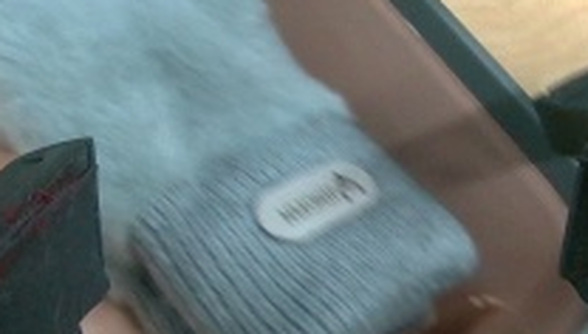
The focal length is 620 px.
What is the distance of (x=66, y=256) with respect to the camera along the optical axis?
0.269 feet

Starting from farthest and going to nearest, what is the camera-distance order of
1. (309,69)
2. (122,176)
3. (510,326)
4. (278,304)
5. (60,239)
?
(309,69), (510,326), (122,176), (278,304), (60,239)

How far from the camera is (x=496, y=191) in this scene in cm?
18.4

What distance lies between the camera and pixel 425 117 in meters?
0.200

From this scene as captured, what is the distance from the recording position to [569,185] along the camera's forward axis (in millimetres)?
168

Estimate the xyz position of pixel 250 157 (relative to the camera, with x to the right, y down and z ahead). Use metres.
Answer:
(-0.012, -0.003, 0.167)

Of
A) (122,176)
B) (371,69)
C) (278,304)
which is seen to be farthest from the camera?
(371,69)

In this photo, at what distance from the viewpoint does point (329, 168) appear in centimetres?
16.8

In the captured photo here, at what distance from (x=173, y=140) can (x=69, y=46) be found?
0.036 metres

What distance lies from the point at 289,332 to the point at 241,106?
6.8 centimetres

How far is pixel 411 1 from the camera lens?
19.0 centimetres

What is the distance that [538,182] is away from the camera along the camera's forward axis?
0.175m

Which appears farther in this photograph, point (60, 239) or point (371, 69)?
point (371, 69)

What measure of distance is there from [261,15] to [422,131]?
6.6 centimetres

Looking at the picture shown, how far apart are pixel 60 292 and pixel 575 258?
0.077m

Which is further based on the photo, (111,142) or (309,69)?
(309,69)

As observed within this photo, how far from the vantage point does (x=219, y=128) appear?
17.1 centimetres

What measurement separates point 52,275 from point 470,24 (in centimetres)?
29.3

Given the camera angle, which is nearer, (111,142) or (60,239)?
(60,239)

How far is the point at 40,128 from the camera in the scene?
15.4 centimetres

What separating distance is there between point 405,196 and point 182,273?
6.5 centimetres

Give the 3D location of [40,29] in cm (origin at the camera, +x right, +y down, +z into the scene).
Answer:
(-6.6, -3.5, 15.6)

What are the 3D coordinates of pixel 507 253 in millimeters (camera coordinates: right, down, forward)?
(63, 26, 184)
